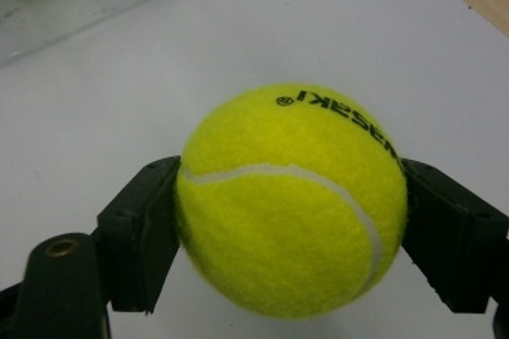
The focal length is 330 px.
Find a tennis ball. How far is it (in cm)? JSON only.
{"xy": [291, 187], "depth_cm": 6.9}
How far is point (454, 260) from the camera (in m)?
0.071
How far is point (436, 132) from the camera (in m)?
0.197
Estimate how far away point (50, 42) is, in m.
0.204
